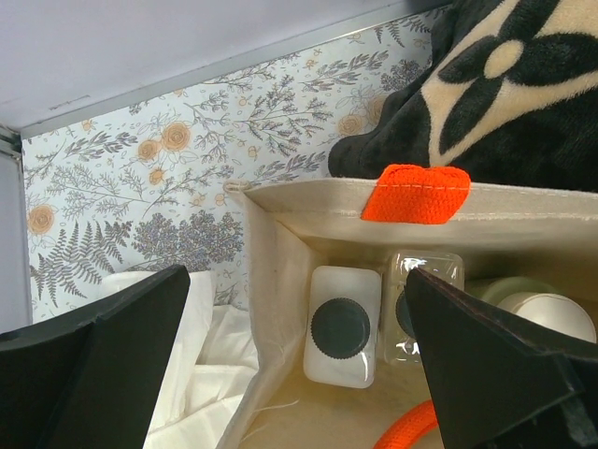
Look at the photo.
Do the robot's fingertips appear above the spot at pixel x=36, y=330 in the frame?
Yes.

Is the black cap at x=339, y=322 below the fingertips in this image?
Yes.

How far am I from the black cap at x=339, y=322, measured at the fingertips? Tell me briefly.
I'd put it at 0.079 m.

